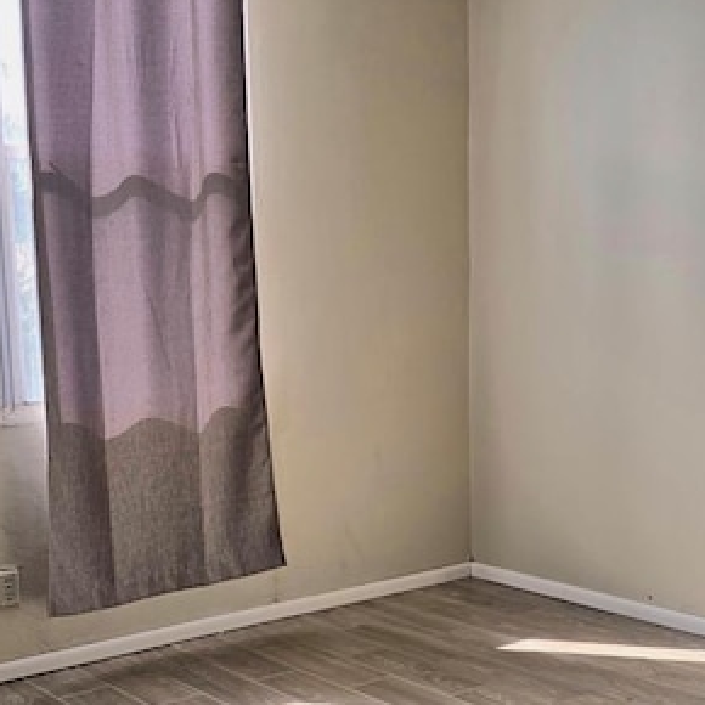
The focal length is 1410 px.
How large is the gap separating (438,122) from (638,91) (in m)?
0.80

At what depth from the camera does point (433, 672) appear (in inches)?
167

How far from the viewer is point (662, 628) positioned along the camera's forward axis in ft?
15.2

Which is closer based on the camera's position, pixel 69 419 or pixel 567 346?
pixel 69 419

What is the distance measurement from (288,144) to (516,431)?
134cm

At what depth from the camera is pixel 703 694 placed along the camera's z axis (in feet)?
13.1

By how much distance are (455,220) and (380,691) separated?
6.34 feet

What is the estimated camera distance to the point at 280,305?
4810 millimetres

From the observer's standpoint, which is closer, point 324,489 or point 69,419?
point 69,419

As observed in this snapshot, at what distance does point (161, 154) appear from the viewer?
14.3 ft

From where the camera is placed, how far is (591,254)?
4883 millimetres

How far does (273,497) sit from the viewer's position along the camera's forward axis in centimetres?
471

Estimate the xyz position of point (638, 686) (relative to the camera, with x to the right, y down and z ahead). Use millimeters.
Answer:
(828, 970, 4072)

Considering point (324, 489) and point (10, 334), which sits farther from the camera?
point (324, 489)

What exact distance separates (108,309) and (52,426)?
39 centimetres

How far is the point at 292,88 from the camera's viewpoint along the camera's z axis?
189 inches

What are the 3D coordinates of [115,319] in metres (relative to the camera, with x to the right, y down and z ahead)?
(-0.72, -0.10, 4.28)

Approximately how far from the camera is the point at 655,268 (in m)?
4.67

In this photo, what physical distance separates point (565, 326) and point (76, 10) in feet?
6.45

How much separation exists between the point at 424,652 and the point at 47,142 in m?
1.95

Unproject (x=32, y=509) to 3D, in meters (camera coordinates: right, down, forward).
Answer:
(-0.98, 0.48, 4.26)
